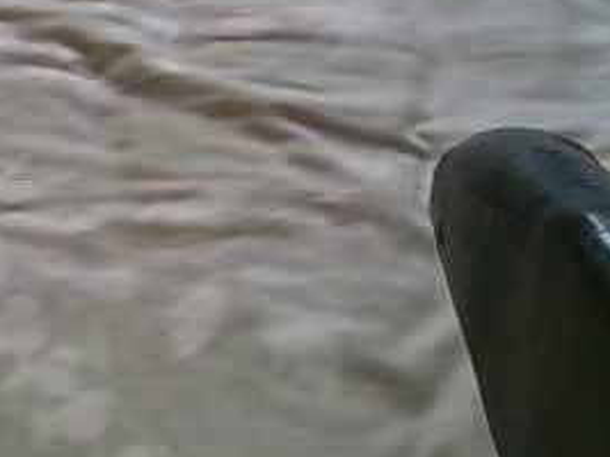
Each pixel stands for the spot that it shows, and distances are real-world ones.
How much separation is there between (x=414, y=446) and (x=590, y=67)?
23.1cm

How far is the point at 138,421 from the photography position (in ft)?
1.104

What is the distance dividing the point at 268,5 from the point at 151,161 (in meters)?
0.129

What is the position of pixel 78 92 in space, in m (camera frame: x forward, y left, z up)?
(0.437, 0.111, 0.066)

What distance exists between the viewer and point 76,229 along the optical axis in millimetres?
385

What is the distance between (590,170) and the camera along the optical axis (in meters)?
0.089

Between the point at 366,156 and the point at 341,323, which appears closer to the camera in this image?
the point at 341,323

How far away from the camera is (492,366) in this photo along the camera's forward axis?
97mm

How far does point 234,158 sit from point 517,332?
1.103ft

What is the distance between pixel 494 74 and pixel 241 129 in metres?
0.133

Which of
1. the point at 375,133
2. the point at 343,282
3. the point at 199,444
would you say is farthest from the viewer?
the point at 375,133

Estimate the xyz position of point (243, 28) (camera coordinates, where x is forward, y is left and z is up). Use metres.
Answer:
(0.477, 0.033, 0.105)

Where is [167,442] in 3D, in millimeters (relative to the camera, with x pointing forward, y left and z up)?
(333, 50, -75)

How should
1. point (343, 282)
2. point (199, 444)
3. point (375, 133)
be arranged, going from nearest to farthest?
point (199, 444)
point (343, 282)
point (375, 133)

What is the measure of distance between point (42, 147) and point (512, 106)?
224mm

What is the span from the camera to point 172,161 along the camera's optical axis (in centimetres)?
41.5

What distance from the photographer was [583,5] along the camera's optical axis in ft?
1.677

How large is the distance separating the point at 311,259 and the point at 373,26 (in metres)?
0.157

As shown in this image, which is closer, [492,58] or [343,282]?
[343,282]

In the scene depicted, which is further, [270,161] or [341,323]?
[270,161]

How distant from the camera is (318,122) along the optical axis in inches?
17.27

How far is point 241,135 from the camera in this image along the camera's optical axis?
0.429 meters

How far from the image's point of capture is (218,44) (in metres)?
0.467
